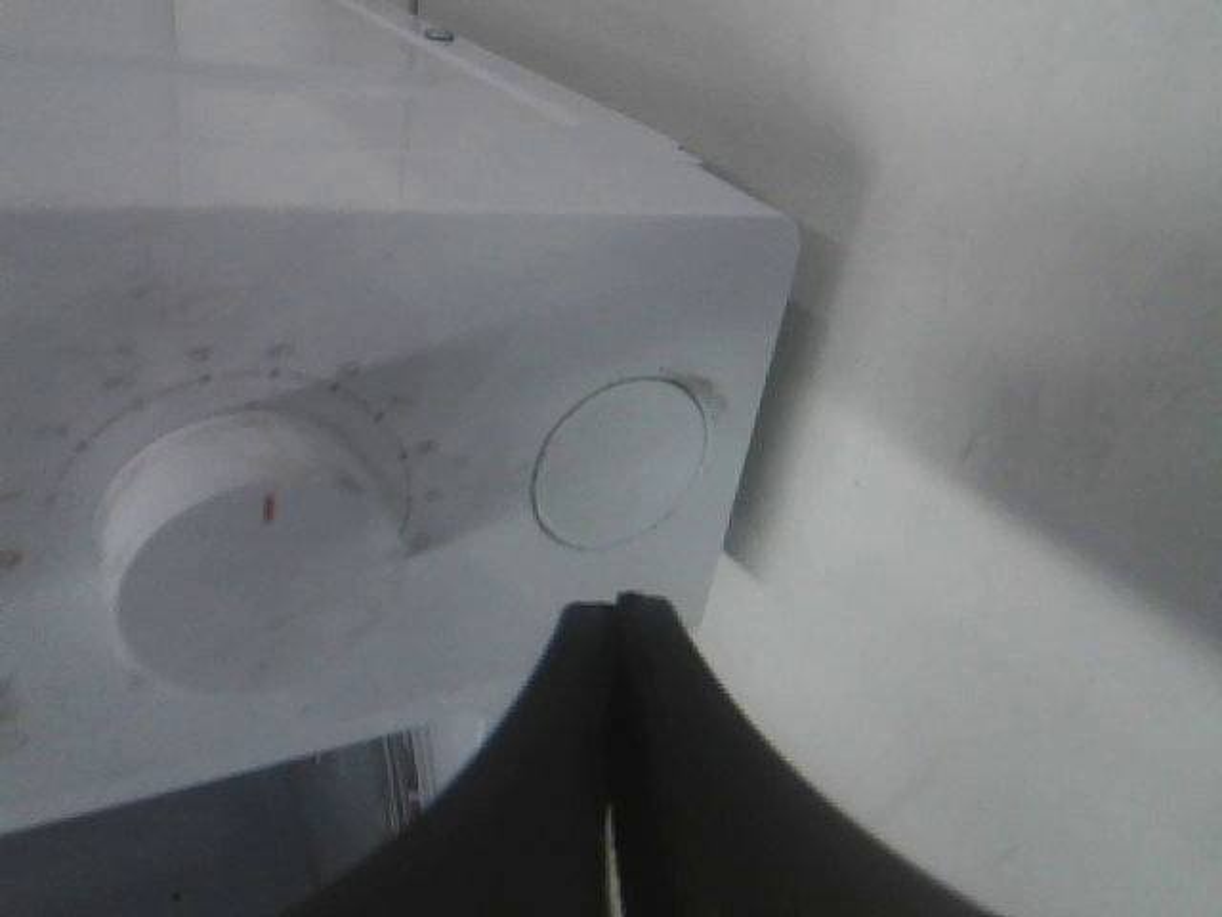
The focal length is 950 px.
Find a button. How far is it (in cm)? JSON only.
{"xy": [615, 465], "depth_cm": 16.2}
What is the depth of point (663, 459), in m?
0.167
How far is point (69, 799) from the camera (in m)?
0.145
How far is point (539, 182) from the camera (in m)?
0.148
